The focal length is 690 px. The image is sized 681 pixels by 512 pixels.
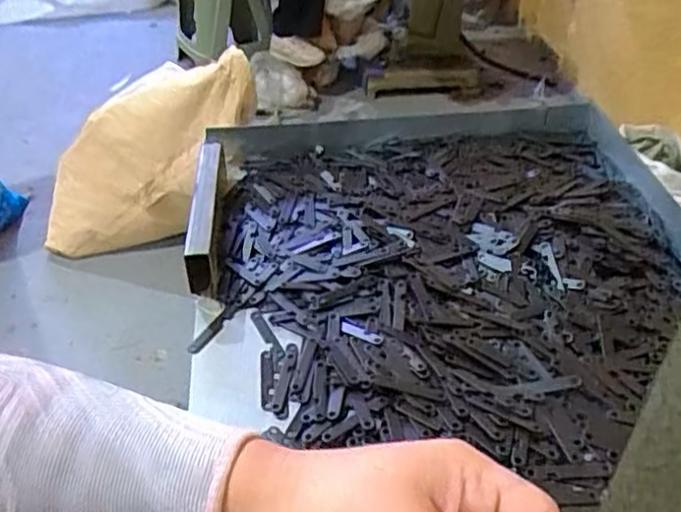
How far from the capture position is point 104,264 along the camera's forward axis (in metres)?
1.775

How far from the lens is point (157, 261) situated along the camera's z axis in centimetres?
174.8

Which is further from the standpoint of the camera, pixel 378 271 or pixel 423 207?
pixel 423 207

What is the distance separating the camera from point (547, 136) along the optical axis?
0.692 m

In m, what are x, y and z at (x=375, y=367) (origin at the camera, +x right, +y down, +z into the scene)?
(0.024, 0.075, 0.462)

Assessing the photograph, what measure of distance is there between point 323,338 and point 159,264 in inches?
52.07

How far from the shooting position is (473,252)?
21.69 inches

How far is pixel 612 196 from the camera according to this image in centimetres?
60.6

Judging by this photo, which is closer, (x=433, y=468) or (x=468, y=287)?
(x=433, y=468)

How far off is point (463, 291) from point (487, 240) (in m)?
0.065

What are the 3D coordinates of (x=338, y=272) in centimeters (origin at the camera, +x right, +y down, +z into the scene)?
(-0.2, 1.3, 54.7)

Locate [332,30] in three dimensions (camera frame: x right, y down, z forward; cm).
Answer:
(-3.1, -82.8, 251.8)

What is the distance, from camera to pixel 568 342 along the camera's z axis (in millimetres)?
481

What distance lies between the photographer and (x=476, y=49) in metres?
2.760

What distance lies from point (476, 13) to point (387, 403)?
262.6cm

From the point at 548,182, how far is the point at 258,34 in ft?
6.905

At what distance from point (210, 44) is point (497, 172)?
2.039m

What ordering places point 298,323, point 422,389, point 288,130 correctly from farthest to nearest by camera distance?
point 288,130 > point 298,323 > point 422,389

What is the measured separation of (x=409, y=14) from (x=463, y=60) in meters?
0.283

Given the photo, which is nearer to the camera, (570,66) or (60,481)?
(60,481)

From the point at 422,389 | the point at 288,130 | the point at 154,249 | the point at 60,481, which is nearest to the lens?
the point at 60,481

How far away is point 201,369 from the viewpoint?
0.483 m

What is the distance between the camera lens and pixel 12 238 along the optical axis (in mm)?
1827
